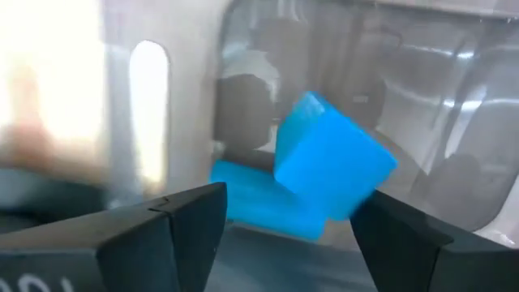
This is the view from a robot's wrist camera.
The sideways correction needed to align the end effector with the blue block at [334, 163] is 1.2cm right.
